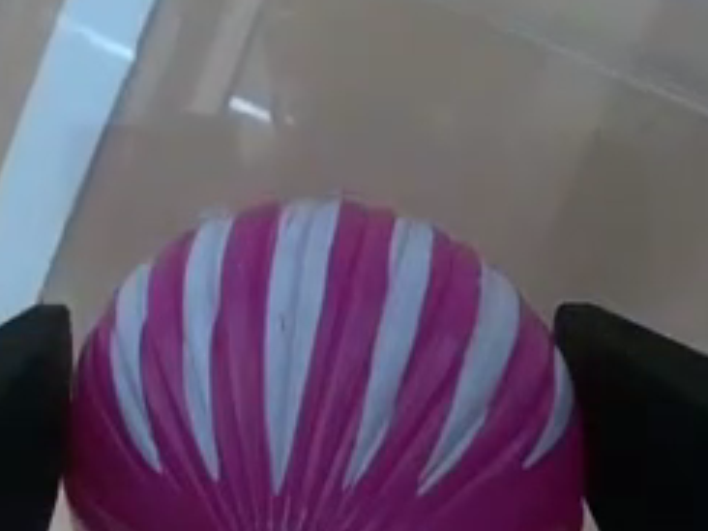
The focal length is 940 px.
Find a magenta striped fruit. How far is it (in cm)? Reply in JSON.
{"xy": [329, 462], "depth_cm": 7.8}
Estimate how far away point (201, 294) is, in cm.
8.7
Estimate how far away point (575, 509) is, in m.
0.088
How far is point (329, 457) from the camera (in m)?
0.078
